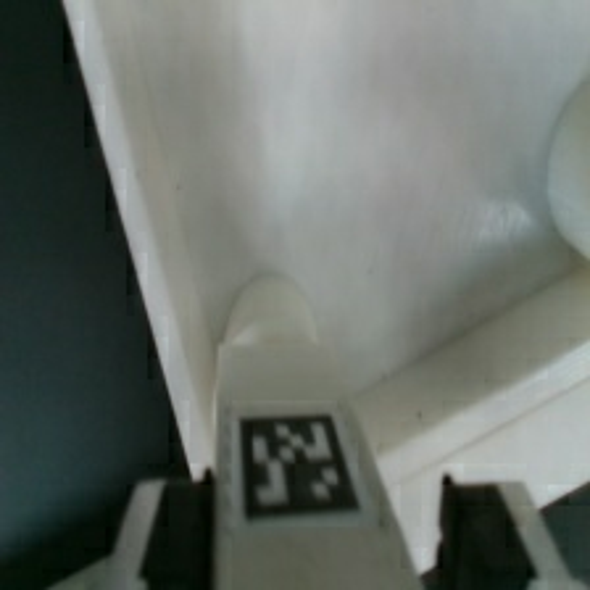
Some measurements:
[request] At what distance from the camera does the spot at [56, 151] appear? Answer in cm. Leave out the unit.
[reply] 13.1
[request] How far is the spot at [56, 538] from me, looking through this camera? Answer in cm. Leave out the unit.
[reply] 15.5
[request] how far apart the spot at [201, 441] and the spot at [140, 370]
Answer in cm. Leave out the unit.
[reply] 3.8
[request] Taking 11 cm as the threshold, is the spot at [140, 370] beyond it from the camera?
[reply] Yes
